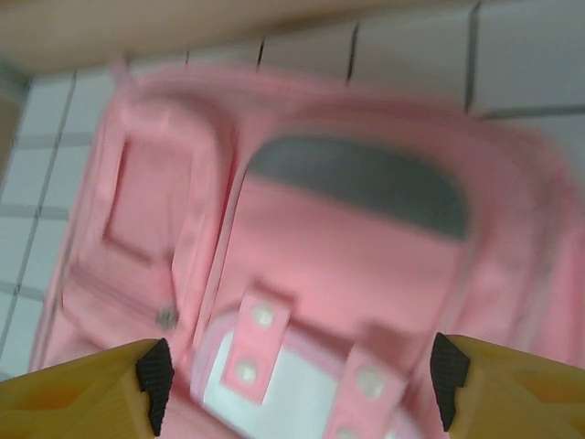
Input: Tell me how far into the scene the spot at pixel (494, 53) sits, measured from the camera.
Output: Around 28.1 centimetres.
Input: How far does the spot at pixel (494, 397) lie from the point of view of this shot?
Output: It's 6.5 centimetres away.
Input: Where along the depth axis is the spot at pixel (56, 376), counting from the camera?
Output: Estimated at 7.0 centimetres.
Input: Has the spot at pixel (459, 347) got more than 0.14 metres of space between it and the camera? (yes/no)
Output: No
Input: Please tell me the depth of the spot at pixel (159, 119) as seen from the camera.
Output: About 22.7 centimetres from the camera.
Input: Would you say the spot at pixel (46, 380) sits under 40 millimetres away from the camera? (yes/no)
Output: No
